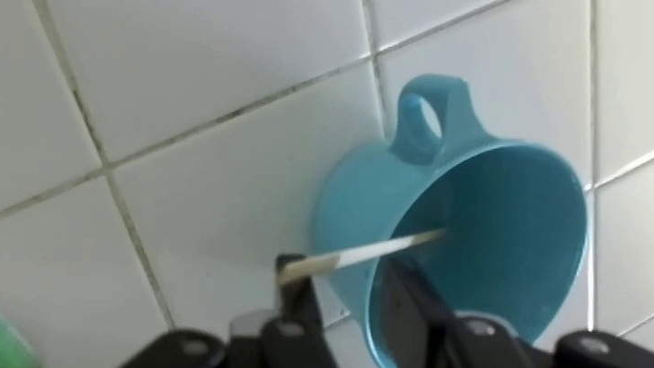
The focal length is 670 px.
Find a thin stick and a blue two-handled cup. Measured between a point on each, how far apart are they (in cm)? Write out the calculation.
Thin stick: at (370, 253), depth ≈ 21.9 cm
Blue two-handled cup: at (358, 199), depth ≈ 24.0 cm
Difference in the image plane ≈ 1.9 cm
Depth difference = 24.0 − 21.9 = 2.1 cm
Total distance = √(difference in the image plane² + depth difference²) = √(1.9² + 2.1²) = 2.8 cm
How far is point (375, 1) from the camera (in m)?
0.248
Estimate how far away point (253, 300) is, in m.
0.279
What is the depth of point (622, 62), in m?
0.311
